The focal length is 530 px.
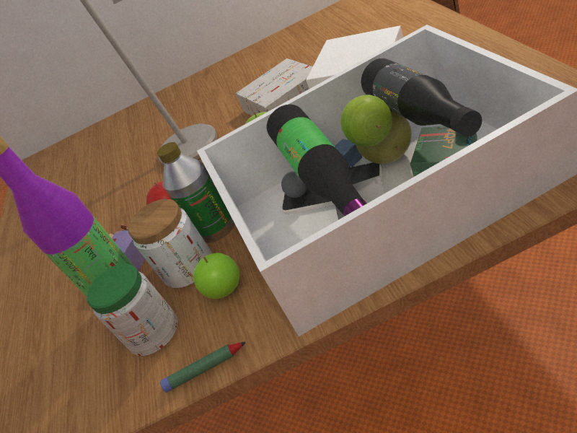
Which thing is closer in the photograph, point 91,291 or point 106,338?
point 91,291

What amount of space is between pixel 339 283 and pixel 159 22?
896mm

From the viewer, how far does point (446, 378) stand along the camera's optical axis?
1238mm

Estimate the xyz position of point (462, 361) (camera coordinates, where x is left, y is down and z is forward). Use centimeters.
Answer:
(-40.8, 34.0, 125.3)

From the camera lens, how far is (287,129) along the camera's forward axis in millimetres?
711

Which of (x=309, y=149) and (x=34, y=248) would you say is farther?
(x=34, y=248)

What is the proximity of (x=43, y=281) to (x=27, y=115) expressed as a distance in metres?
0.54

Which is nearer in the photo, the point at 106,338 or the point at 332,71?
the point at 106,338

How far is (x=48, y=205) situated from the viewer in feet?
2.10

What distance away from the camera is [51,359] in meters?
0.76

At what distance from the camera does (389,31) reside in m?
0.95

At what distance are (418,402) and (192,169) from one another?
0.80 meters

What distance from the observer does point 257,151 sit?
818 mm

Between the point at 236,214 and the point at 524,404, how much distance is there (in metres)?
0.85

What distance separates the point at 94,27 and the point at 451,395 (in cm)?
115.6

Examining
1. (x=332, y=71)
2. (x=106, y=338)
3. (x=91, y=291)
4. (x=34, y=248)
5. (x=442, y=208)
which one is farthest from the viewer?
(x=34, y=248)

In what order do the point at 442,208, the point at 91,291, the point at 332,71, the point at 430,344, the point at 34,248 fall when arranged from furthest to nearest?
the point at 430,344 > the point at 34,248 > the point at 332,71 > the point at 91,291 > the point at 442,208

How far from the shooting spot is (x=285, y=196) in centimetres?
81.8

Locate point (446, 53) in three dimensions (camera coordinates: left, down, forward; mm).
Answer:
(-233, -240, 787)

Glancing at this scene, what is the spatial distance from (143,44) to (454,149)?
0.84 meters

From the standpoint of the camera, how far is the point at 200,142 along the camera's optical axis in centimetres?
102.3

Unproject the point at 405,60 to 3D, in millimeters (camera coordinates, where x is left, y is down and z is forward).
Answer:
(-181, -240, 828)

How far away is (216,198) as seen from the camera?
0.79 meters
